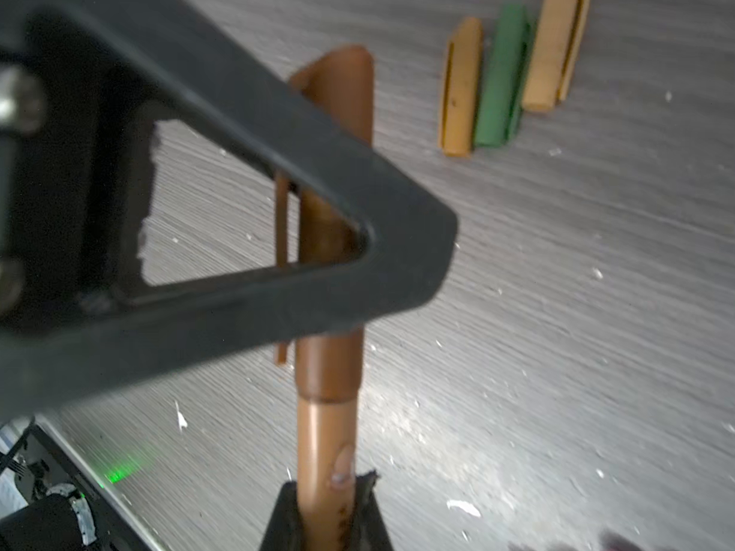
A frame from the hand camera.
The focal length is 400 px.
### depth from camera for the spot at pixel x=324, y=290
6.2 centimetres

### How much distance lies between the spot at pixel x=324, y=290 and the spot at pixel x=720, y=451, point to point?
19.7 centimetres

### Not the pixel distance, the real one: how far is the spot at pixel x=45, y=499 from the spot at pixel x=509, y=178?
42.5 centimetres

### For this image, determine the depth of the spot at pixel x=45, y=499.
31.9 centimetres

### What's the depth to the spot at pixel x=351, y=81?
6.9 centimetres

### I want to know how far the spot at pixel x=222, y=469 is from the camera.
27.9 centimetres

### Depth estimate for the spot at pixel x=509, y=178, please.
20.0 centimetres

